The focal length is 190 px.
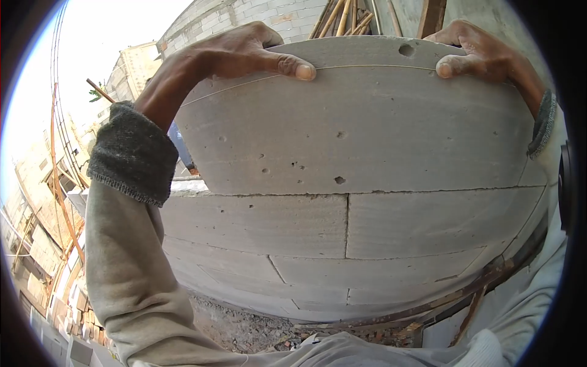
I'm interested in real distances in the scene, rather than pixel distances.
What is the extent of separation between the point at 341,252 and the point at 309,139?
262 mm

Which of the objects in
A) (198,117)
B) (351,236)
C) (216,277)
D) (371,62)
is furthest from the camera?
(216,277)

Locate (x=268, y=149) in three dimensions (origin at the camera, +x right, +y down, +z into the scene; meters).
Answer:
(-0.023, -0.050, 0.235)

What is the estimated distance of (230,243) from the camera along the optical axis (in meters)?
0.446

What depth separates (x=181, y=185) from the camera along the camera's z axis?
15.42 inches

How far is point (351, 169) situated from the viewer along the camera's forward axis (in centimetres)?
22.8

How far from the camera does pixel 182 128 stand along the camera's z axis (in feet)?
0.781

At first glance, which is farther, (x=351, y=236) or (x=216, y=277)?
(x=216, y=277)

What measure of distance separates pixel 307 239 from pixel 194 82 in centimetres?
32.1

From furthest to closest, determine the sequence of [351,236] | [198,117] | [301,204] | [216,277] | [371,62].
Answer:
1. [216,277]
2. [351,236]
3. [301,204]
4. [198,117]
5. [371,62]

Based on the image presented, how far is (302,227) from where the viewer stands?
335 mm

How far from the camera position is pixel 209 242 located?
0.486 m

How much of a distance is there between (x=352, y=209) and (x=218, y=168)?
21.8 centimetres

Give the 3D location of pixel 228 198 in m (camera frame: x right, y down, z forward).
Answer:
(-0.105, 0.017, 0.327)

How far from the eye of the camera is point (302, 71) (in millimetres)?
148

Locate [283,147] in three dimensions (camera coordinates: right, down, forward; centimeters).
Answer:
(-0.5, -5.0, 22.9)

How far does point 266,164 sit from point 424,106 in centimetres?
21.3

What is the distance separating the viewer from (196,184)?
0.384 m

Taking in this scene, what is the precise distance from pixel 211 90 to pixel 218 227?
30.8cm

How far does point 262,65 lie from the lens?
148 mm

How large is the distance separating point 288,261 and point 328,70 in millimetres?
416

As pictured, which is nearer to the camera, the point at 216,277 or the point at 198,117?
the point at 198,117

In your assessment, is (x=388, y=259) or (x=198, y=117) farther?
(x=388, y=259)
